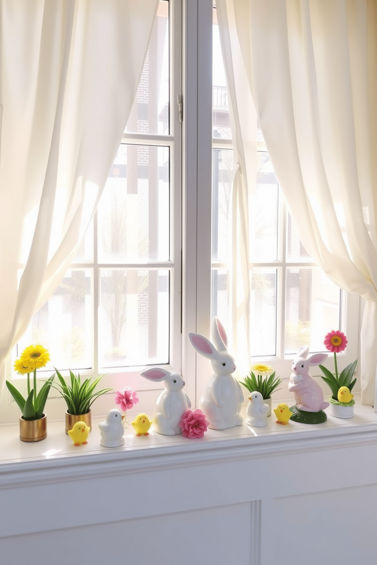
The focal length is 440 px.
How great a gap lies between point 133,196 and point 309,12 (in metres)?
0.86

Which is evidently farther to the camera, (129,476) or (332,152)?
(332,152)

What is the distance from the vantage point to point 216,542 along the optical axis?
4.49 ft

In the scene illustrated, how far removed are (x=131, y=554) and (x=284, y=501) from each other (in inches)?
19.7

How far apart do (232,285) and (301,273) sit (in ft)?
1.17

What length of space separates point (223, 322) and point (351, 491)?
0.71 meters

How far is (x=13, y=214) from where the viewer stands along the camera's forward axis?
1.29m

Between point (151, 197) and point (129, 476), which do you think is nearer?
point (129, 476)

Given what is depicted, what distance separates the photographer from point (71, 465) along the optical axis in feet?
4.00

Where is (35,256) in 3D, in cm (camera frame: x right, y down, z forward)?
(-44, -8, 128)

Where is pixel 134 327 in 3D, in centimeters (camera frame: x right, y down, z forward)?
(-19, 16, 156)

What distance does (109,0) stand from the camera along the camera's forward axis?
1.36 m

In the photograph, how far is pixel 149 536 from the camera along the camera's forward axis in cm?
131

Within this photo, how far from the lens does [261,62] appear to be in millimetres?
1469

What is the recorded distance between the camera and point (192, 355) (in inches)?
61.3

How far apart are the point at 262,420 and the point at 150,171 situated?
926 mm

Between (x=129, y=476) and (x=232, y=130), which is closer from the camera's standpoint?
(x=129, y=476)

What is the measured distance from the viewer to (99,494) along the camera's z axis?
1.24 meters

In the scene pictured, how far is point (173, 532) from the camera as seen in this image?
52.3 inches

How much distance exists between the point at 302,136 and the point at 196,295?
0.67 m

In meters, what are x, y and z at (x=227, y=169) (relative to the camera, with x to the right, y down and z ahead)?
(0.14, -0.41, 1.61)
